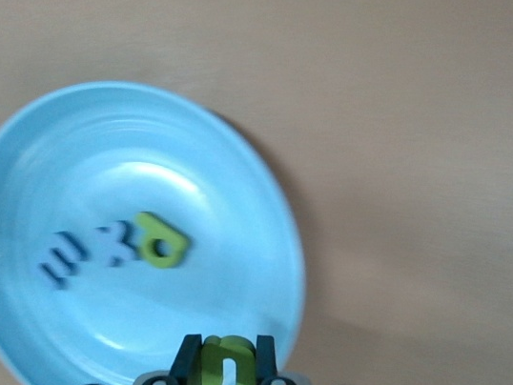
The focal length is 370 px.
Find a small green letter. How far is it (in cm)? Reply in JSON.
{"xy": [162, 248], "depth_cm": 21.0}
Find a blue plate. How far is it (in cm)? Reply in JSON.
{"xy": [71, 307], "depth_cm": 23.3}
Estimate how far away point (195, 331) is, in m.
0.218
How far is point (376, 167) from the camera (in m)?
0.189
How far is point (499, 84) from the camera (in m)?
0.172
